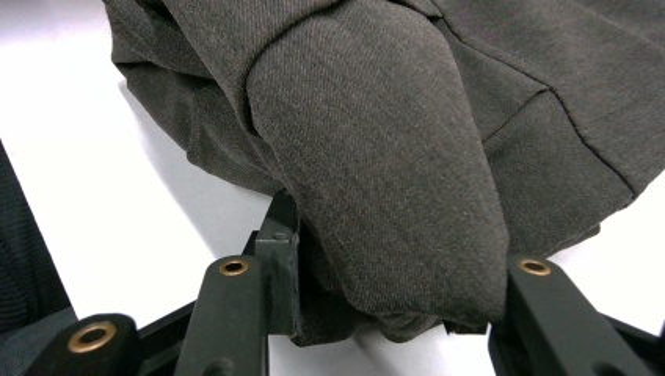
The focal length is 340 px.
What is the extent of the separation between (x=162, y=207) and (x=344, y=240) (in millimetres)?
114

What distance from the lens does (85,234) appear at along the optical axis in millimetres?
142

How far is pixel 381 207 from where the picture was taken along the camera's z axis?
0.065m

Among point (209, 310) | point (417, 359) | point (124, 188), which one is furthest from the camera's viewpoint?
point (124, 188)

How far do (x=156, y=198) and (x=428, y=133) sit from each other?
0.439 feet

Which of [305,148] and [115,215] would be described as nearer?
[305,148]

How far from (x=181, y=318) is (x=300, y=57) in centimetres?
5.5

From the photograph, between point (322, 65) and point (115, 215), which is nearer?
point (322, 65)

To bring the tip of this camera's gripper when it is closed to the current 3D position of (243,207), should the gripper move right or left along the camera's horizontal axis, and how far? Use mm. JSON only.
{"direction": "left", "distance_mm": 48}

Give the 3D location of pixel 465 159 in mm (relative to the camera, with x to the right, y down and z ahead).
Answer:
(25, -5, 63)

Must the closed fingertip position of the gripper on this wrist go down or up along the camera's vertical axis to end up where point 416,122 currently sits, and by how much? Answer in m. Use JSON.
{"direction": "up", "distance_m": 0.018}

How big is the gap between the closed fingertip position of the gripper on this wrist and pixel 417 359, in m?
0.068

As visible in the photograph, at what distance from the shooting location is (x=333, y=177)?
6.7 cm

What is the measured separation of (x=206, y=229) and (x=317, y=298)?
7.9 cm

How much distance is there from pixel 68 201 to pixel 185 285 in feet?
0.219

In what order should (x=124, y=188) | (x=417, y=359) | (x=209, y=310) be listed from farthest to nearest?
(x=124, y=188) > (x=417, y=359) > (x=209, y=310)

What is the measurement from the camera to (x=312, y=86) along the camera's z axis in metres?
0.066

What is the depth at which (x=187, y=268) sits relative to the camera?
0.140m

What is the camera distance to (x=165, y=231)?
0.481 ft

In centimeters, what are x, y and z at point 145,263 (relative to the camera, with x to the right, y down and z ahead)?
(-7.7, 3.1, 13.9)

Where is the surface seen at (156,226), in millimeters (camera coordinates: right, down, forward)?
(-76, 17, 147)

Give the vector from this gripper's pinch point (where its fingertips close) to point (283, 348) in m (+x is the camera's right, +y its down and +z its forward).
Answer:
(-0.027, 0.055, 0.016)

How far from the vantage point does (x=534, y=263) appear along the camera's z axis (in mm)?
69

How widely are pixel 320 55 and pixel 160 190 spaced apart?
122 mm

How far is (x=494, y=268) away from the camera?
0.062 meters

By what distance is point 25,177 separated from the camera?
5.93 inches

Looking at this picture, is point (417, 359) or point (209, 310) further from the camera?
point (417, 359)
